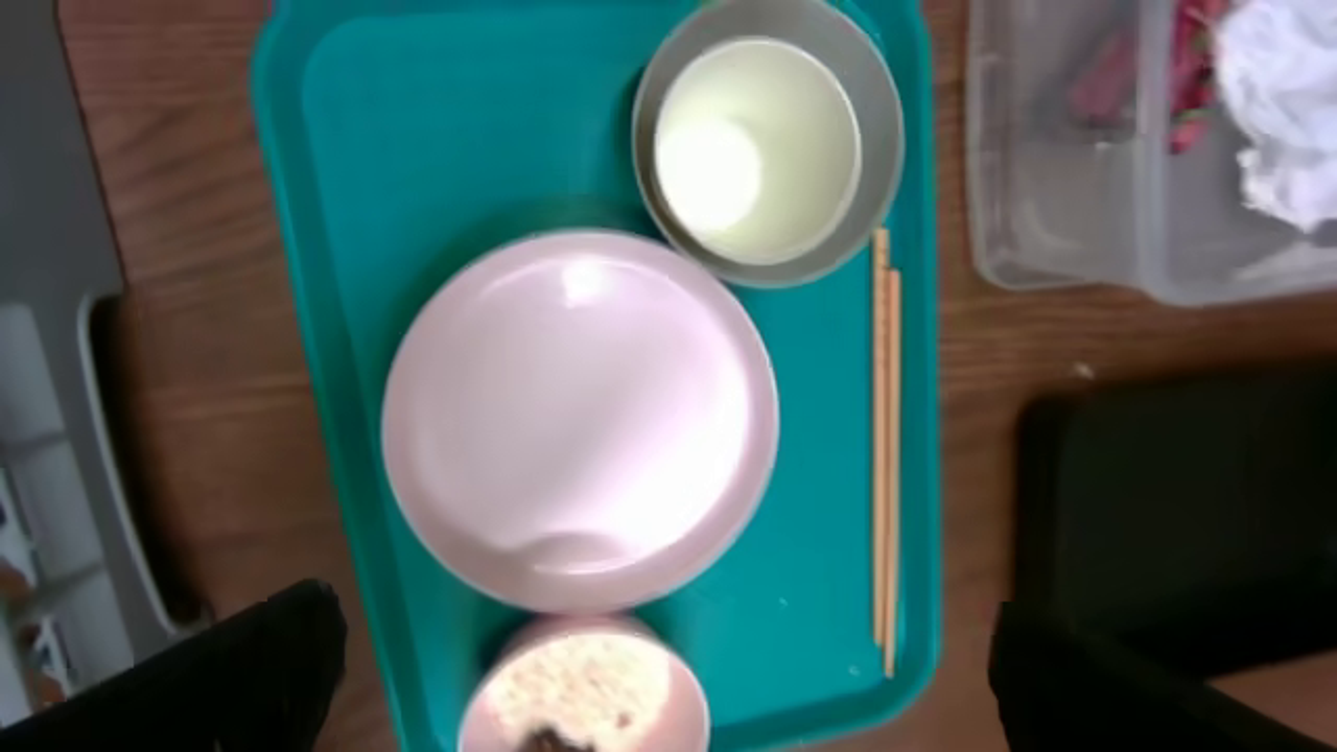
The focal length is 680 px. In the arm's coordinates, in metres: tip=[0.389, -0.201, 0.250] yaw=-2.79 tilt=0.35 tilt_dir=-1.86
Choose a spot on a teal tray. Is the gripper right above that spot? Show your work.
Teal tray: at (443, 105)
Going straight down, the gripper lands at: (561, 362)
Error right in the picture: about -0.049 m
Error up in the picture: about 0.116 m
Picture right, in the arm's axes = (cos(yaw), sin(yaw)) = (cos(-2.79), sin(-2.79)) = (-0.939, -0.344)
Picture up, in the arm's axes = (-sin(yaw), cos(yaw)) = (0.344, -0.939)
Move = error right * picture right + error up * picture up = -0.049 * (-0.939, -0.344) + 0.116 * (0.344, -0.939) = (0.086, -0.092) m
New position = tip + move = (0.389, -0.201) + (0.086, -0.092) = (0.475, -0.293) m
Length of the move = sqrt(0.086^2 + (-0.092)^2) = 0.126 m
Lined up (within 0.02 m)? 0.126 >= 0.02, so no
